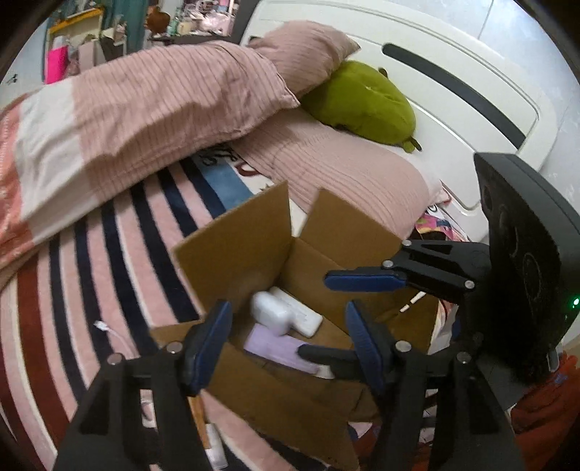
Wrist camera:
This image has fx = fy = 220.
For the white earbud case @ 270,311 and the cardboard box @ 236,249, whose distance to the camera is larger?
the white earbud case

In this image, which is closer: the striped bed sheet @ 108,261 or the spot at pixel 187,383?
the spot at pixel 187,383

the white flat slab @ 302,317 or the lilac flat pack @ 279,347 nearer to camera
the lilac flat pack

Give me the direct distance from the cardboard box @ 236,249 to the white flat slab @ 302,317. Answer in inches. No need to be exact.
6 inches

